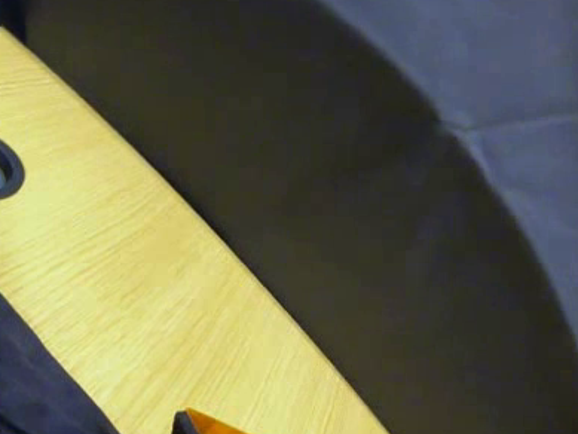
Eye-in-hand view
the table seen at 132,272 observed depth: 24.4 centimeters
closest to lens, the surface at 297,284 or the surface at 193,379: the surface at 193,379
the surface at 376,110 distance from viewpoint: 25.9 centimeters
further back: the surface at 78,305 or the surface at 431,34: the surface at 431,34
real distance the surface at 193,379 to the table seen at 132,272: 7.3 centimeters
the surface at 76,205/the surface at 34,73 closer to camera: the surface at 76,205
